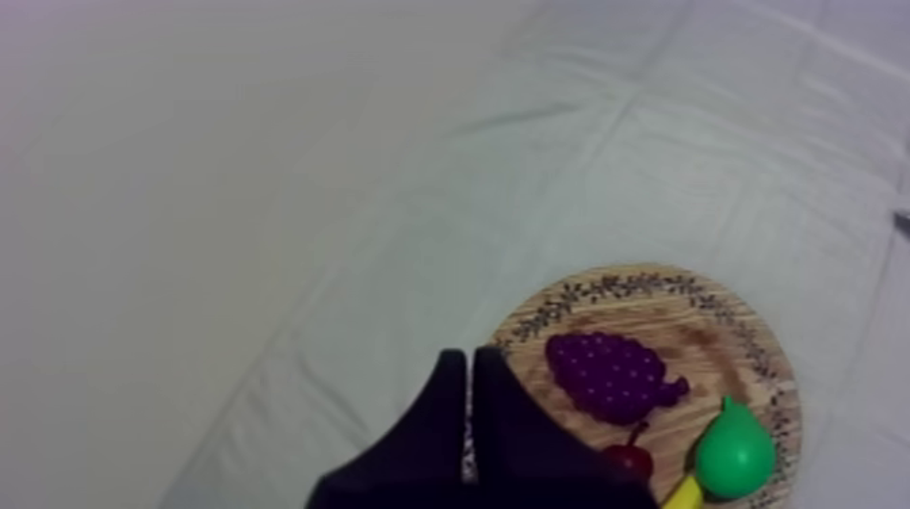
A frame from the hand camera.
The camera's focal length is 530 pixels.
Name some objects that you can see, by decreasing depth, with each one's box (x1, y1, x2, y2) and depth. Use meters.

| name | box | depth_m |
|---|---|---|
| round wooden plate | [490, 264, 802, 509] | 0.451 |
| purple toy grapes | [546, 332, 689, 425] | 0.420 |
| red toy cherry | [603, 422, 654, 482] | 0.395 |
| green toy pear | [695, 397, 776, 500] | 0.352 |

